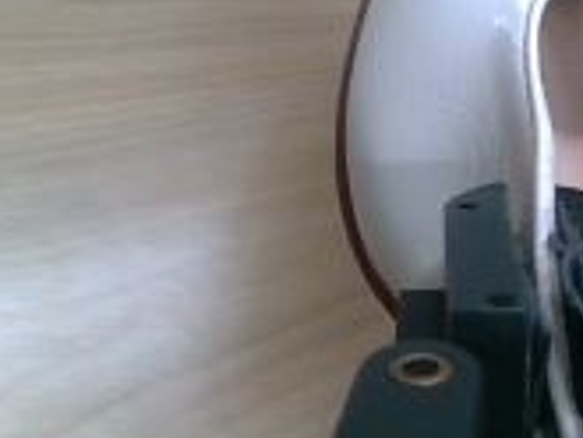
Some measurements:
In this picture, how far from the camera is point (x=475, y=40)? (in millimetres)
~132 millimetres.
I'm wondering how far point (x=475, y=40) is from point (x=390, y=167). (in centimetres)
~2.7 centimetres.
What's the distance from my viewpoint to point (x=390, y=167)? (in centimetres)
~13.5 centimetres.
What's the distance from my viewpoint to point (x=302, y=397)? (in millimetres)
~191 millimetres.
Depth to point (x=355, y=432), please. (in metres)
~0.066 metres.
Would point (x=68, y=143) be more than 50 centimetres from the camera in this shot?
No.
